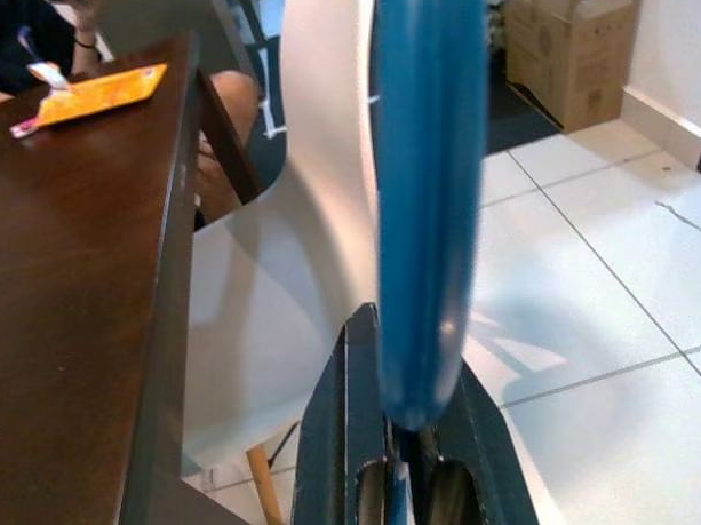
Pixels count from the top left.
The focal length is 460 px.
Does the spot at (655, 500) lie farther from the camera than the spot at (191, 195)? Yes.
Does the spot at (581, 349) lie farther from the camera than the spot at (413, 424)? Yes.
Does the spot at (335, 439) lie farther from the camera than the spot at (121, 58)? No.
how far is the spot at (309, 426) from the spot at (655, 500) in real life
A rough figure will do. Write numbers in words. Eighty-six centimetres.
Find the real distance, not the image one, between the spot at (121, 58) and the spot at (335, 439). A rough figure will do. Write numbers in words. Seventy-eight centimetres.
